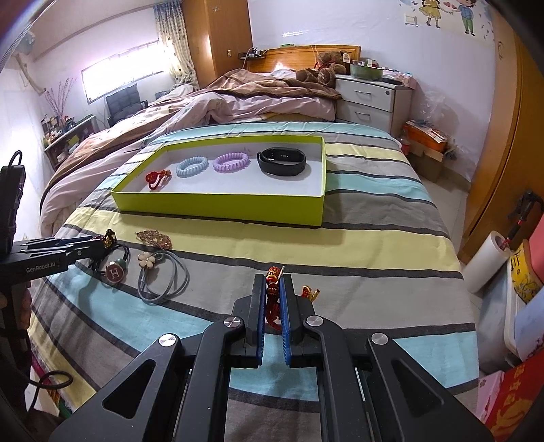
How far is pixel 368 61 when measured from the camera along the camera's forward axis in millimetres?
1062

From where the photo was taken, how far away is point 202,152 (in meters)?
0.321

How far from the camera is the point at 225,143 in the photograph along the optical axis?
12.15 inches

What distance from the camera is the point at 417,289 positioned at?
132mm

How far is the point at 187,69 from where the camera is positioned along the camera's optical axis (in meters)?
2.039

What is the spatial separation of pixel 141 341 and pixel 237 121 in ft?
3.131

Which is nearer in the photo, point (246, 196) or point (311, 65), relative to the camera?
point (246, 196)

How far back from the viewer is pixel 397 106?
890 millimetres

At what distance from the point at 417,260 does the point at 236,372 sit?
0.553 ft

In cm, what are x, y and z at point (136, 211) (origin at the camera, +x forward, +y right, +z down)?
(23.7, -17.8, -2.3)

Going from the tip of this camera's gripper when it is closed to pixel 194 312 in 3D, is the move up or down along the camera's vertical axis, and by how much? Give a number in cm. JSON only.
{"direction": "down", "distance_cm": 2.7}

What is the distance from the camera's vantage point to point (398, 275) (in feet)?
0.473

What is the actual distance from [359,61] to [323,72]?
40.0 cm

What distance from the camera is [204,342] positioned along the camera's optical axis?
61 millimetres

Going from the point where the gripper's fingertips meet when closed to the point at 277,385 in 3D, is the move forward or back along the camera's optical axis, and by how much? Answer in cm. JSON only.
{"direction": "back", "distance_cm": 2.9}

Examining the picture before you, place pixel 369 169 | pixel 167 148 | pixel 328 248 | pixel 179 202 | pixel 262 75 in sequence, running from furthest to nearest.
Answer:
1. pixel 262 75
2. pixel 167 148
3. pixel 369 169
4. pixel 179 202
5. pixel 328 248

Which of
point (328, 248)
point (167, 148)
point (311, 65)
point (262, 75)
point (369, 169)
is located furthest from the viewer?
point (262, 75)

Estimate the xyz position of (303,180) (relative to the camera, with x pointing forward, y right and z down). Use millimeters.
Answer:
(247, 40, -58)

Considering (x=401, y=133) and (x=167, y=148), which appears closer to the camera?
(x=167, y=148)

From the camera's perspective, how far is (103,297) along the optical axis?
0.488 feet

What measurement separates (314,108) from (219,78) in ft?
4.785

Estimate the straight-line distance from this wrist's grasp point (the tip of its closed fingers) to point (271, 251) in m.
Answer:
0.051

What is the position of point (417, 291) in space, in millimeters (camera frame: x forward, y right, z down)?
(130, 117, 50)

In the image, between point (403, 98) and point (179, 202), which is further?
point (403, 98)

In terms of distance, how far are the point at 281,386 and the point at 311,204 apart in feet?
0.462

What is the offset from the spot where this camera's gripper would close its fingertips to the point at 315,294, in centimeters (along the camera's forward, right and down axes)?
(0.8, 3.0, 0.9)

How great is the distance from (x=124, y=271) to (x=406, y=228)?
0.286m
